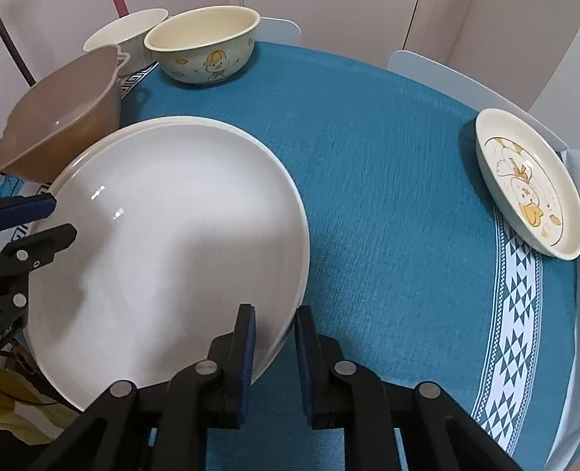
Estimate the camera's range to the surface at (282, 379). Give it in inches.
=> approx. 5.7 inches
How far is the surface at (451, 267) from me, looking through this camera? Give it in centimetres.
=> approx. 18.3 centimetres
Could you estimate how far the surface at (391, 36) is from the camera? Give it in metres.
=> approx. 0.925 metres
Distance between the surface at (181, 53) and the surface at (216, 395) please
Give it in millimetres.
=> approx. 263 millimetres
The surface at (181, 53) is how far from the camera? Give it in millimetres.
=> approx. 201 millimetres
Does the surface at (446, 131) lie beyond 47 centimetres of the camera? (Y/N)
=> N
